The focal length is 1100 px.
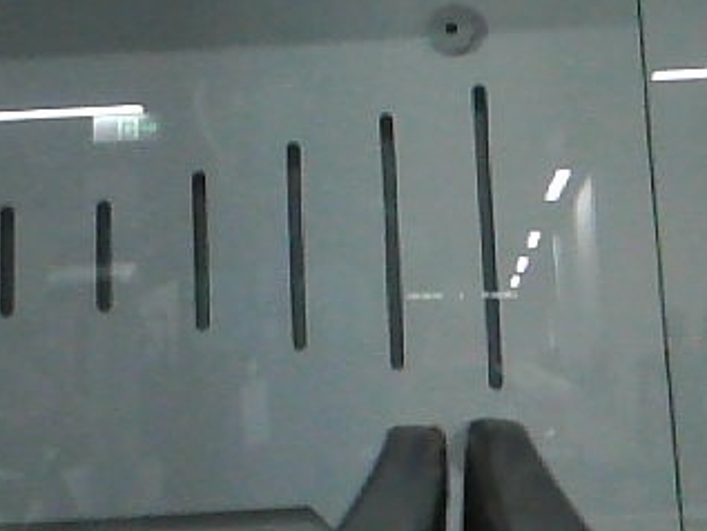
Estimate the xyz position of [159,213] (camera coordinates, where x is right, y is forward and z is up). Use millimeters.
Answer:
(-196, 1145, 54)

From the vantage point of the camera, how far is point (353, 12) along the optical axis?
1148mm

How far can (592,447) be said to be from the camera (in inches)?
42.81

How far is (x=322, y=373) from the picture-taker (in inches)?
43.82

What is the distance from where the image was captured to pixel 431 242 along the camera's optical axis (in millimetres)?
1119

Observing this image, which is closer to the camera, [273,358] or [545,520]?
[545,520]

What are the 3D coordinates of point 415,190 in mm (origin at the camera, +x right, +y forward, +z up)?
(66, 1125, 77)

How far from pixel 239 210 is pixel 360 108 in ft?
0.535

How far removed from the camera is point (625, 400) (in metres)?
1.092

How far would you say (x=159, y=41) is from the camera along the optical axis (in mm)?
1162

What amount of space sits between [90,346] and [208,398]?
0.130 meters

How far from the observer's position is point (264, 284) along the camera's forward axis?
3.705 ft

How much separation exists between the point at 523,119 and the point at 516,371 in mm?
261

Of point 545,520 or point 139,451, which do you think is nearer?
point 545,520

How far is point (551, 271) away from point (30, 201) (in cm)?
53.8

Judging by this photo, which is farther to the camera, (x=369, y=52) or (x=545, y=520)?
(x=369, y=52)

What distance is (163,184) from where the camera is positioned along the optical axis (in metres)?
1.148

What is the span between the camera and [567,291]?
1102 mm

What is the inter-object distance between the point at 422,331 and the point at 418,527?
1.016 m

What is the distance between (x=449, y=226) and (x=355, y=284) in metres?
0.113

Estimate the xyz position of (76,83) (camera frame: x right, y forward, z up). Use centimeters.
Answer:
(-28.3, 116.4, 18.9)
